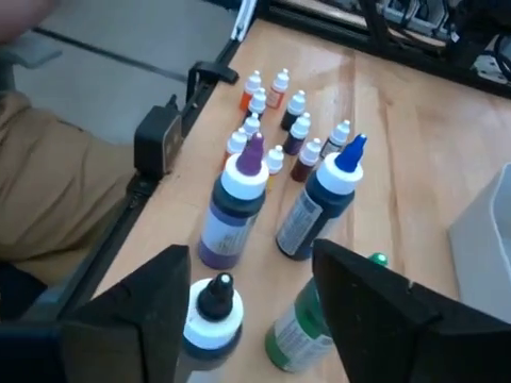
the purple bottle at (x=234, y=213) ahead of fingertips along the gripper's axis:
10.3 centimeters
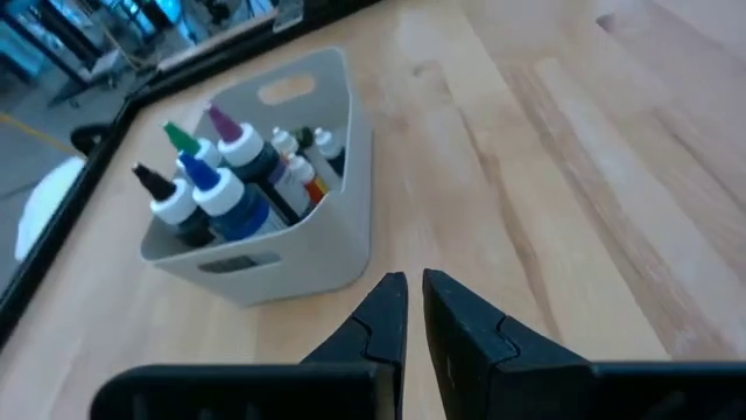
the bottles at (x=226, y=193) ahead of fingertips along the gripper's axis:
11.0 centimeters
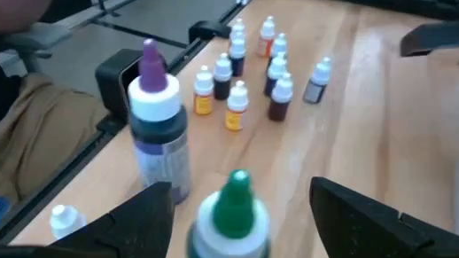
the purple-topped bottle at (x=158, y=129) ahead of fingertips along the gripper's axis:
5.5 centimeters
